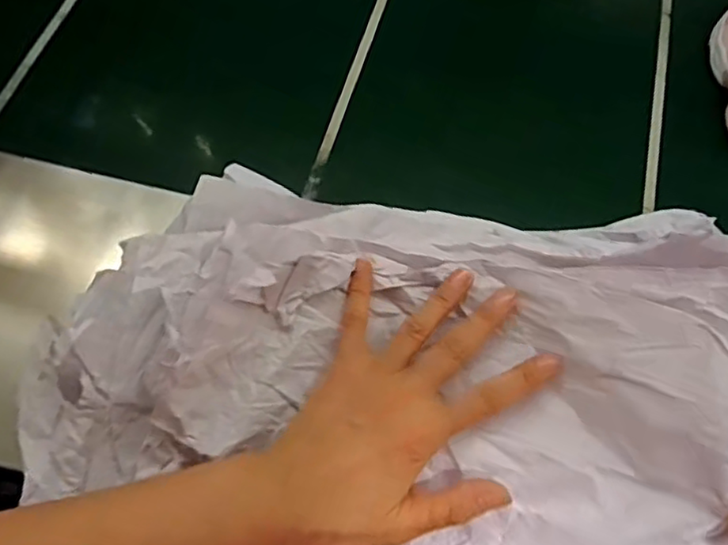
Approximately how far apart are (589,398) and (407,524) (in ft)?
0.36

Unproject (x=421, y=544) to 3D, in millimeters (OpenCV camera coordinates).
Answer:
(31, 139, 333)

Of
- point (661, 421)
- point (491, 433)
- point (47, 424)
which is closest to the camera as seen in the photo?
point (661, 421)

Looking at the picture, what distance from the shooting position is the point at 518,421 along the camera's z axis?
0.33 meters

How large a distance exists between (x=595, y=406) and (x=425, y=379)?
88mm

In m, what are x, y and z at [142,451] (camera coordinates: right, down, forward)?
(-0.114, 0.093, 0.357)

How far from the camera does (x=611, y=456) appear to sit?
307 mm

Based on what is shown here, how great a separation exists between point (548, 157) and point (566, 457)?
39.0cm

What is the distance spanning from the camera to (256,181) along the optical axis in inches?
15.29

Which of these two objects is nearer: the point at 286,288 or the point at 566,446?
the point at 566,446

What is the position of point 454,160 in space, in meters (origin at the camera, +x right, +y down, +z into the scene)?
(0.095, -0.115, 0.637)

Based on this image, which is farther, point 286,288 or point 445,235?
point 445,235

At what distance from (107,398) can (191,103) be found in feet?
2.06

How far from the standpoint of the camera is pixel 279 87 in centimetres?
88.5

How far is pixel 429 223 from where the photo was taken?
38.9cm

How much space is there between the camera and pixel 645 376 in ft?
0.98

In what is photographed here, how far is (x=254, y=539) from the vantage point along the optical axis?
30.5 cm

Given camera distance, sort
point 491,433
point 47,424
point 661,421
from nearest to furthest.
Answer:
point 661,421
point 491,433
point 47,424

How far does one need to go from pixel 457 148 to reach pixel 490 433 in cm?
38.0

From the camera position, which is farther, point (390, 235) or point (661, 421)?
point (390, 235)

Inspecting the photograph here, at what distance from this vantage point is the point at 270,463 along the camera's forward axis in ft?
1.02

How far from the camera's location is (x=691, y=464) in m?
0.28

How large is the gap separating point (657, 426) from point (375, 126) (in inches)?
17.20
